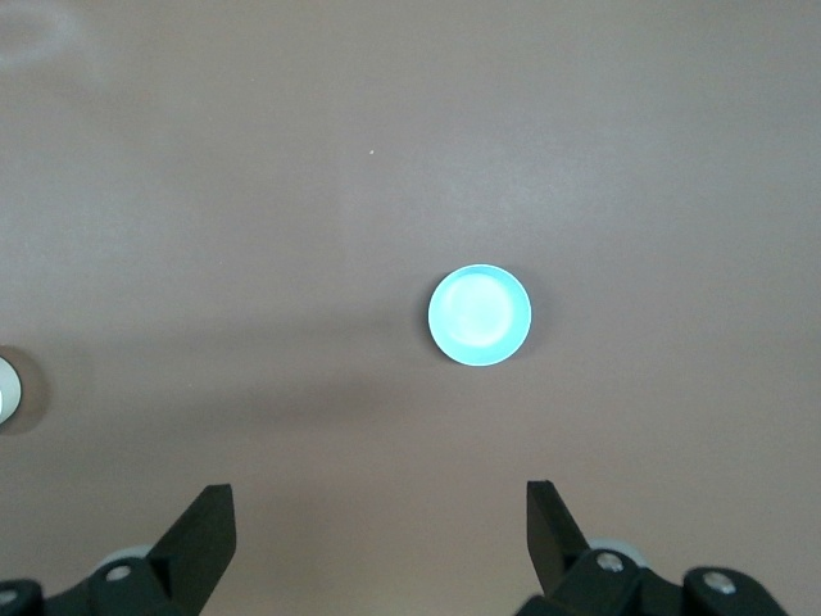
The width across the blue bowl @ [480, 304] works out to twelve centimetres.
